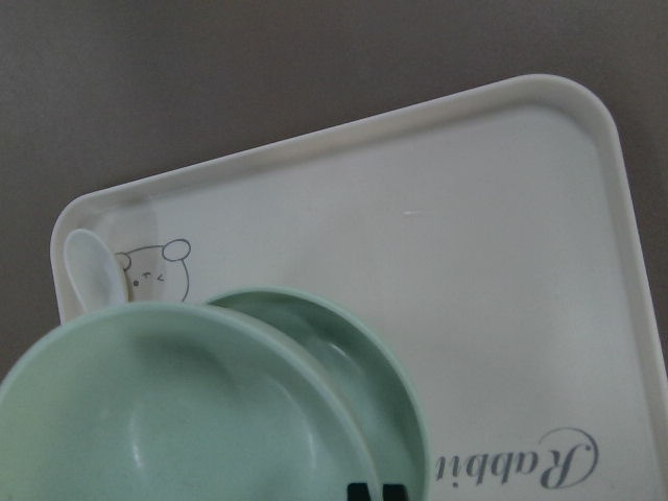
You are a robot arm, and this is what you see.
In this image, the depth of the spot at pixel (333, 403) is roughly 20.1 cm.
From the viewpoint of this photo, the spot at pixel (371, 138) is 24.2 cm away.
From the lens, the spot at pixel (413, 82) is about 23.8 cm away.
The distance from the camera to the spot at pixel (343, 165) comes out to 24.7 cm.
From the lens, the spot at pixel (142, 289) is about 28.5 cm away.
